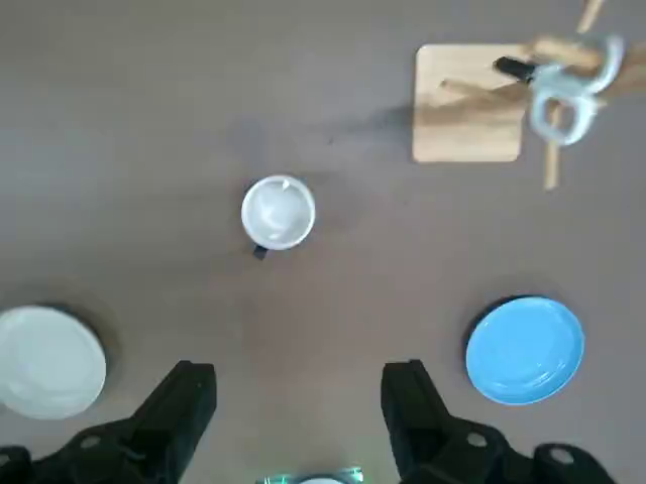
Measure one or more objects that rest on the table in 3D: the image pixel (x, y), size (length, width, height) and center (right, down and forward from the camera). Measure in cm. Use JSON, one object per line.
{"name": "white mug", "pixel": [279, 212], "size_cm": [10.5, 10.0, 7.7], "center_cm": [-6.1, -4.2, 56.4]}

